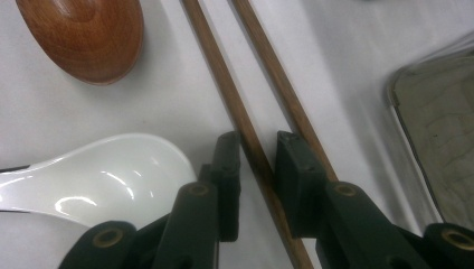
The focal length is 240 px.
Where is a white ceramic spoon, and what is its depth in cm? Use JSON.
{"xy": [115, 181], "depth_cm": 9.5}
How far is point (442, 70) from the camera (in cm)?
8.5
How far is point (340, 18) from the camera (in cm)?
10.8
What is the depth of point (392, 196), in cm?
11.7
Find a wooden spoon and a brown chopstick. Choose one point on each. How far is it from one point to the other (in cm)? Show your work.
Wooden spoon: pixel (86, 30), depth: about 8.4 cm
Brown chopstick: pixel (252, 147), depth: about 9.7 cm
Gap across the image: about 7.1 cm
Depth gap = 9.7 - 8.4 = 1.3 cm
Straight-line distance = sqrt(gap across the image^2 + depth gap^2) = sqrt(7.1^2 + 1.3^2) = 7.2 cm
